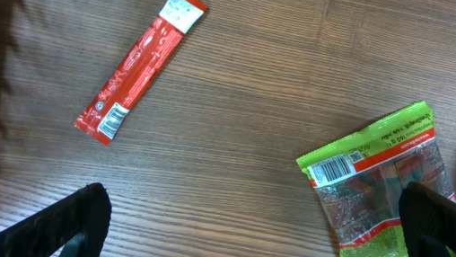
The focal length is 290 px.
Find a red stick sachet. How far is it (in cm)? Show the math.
Pixel: (139, 64)
Endpoints: (126, 55), (156, 76)
Span in the image = √((156 − 126)² + (76 − 55)²) = 37 px
Physical span ≈ 3.0 cm
Depth = focal length × physical span / span in the image = 290 × 3.0 / 37 = 23.5 cm
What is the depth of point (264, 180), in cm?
28.3
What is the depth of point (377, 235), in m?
0.280
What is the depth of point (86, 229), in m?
0.083
